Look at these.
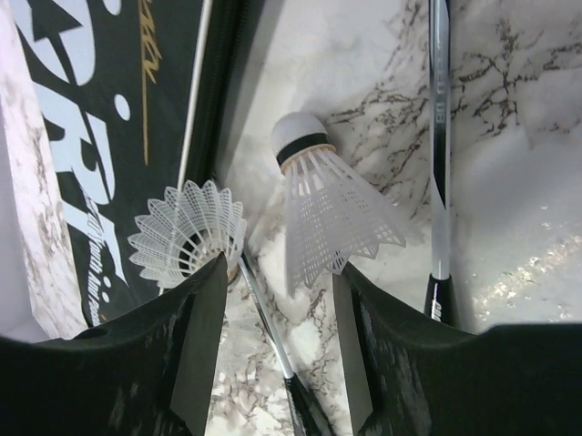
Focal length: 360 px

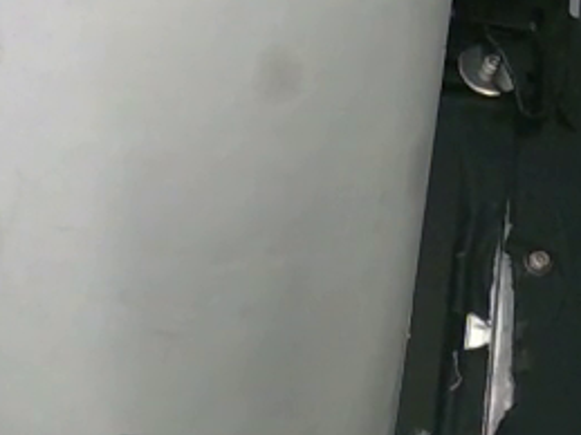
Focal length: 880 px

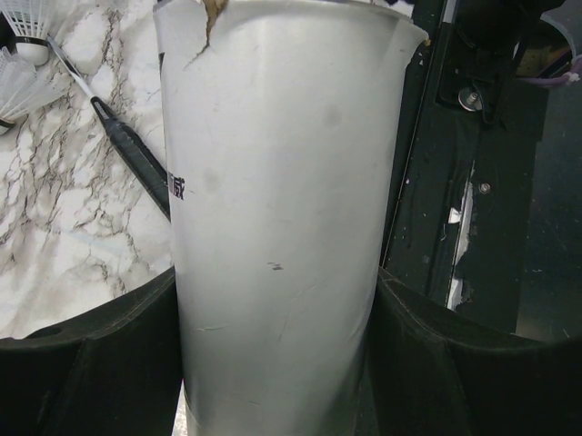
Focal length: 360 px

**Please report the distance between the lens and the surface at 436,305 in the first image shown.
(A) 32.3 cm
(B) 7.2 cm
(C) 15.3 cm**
C

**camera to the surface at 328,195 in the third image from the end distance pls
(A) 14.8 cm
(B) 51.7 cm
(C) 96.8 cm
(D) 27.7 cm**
A

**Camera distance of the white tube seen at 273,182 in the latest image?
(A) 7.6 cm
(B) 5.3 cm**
A

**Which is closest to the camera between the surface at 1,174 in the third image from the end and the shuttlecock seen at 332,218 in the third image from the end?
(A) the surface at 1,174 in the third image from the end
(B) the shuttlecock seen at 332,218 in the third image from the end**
B

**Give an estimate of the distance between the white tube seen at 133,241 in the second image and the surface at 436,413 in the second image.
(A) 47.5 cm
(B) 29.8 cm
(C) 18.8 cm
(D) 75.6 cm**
B

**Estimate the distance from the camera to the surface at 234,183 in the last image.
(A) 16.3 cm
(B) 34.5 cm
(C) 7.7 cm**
C

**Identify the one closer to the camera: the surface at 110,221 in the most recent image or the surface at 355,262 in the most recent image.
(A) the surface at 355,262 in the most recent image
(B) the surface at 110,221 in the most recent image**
A

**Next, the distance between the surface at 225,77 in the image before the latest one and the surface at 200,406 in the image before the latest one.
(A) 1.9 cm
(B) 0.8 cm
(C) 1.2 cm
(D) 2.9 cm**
D

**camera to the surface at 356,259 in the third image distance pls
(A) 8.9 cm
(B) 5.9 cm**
A

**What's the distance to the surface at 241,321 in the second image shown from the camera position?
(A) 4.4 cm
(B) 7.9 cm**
B

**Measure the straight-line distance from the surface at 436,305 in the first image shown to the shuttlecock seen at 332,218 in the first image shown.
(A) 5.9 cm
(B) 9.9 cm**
A

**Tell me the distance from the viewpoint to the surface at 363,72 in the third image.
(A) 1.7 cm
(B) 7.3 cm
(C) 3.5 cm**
B

